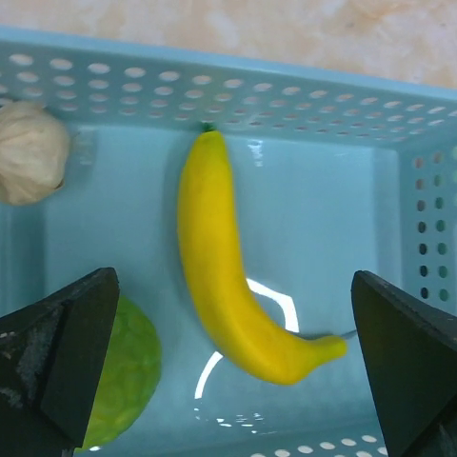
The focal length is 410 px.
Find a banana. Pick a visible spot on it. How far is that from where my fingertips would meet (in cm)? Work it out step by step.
Where the fingertips would meet: pixel (231, 282), depth ≈ 14.9 cm
Banana: pixel (273, 354), depth ≈ 22.3 cm
Forward = object depth − fingertip depth = 22.3 − 14.9 = 7.4 cm
Right of the fingertips ≈ 2.3 cm
Down from the fingertips ≈ 4.9 cm
Distance = √(forward² + right² + down²) = √(7.4² + 2.3² + 4.9²) = 9.2 cm
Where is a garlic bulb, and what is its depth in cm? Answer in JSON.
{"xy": [12, 148], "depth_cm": 18.4}
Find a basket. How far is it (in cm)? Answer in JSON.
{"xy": [374, 159], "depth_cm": 29.4}
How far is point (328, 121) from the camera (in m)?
0.243
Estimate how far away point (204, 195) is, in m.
0.222
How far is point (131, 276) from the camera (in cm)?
23.9
